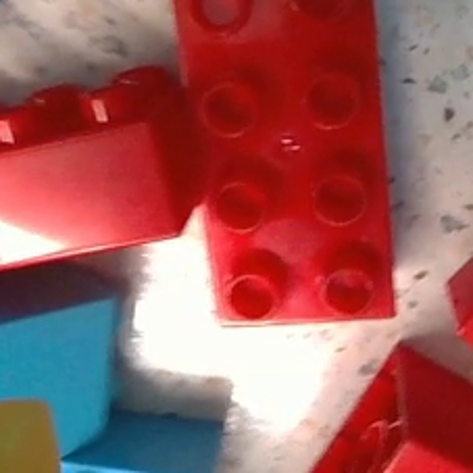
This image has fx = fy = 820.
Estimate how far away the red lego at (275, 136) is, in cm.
13.4
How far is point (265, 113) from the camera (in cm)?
13.2
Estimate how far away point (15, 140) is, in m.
0.13
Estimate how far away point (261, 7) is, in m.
0.13
